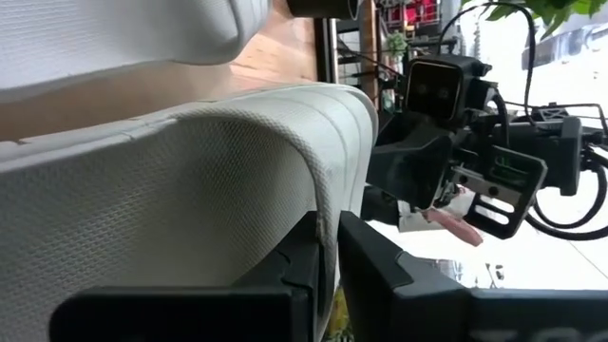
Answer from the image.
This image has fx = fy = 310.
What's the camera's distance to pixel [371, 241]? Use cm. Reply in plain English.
The distance from the camera to pixel [371, 241] is 7.9 cm.

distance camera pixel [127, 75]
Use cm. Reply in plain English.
The depth at pixel [127, 75] is 16.8 cm.

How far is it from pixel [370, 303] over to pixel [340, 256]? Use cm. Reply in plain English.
Going straight from pixel [370, 303] to pixel [340, 256] covers 2.4 cm.

